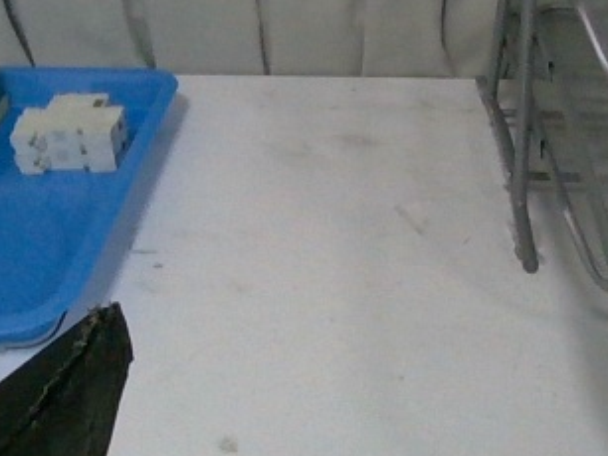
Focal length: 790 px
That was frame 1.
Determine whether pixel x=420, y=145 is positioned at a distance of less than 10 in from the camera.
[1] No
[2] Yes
1
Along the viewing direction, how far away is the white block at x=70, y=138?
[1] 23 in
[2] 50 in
1
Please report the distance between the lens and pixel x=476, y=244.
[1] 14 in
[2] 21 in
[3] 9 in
2
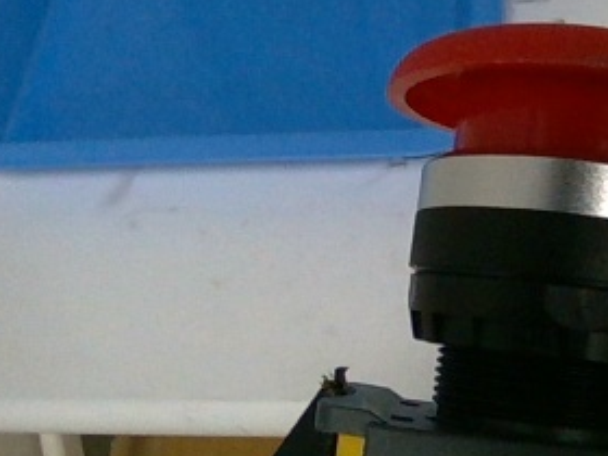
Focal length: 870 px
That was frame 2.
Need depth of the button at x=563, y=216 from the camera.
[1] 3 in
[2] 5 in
1
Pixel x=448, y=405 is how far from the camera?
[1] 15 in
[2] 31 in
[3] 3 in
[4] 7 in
3
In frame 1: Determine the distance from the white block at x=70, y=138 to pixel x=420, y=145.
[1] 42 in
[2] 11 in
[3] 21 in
2
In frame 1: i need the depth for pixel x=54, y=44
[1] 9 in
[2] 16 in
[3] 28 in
3
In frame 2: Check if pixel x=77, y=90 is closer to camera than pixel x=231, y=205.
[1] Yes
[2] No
2
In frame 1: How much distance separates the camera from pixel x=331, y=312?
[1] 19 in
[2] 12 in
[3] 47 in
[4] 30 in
1
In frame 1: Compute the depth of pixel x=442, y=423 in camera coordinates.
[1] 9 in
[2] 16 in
2
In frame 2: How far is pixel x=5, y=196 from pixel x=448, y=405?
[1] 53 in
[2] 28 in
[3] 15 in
3
